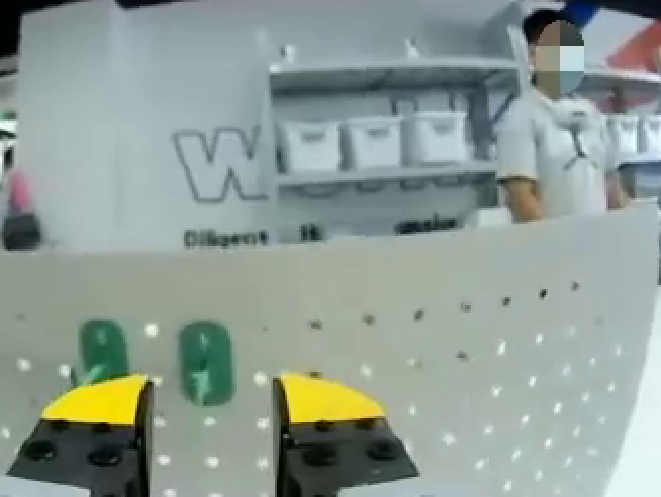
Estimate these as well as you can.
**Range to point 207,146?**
Close to 257.6 centimeters.

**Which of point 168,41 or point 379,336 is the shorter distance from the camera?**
Point 379,336 is nearer the lens.

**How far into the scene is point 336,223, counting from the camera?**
Roughly 256.8 centimeters.

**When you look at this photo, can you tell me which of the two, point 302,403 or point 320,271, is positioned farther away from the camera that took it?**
It would be point 320,271.

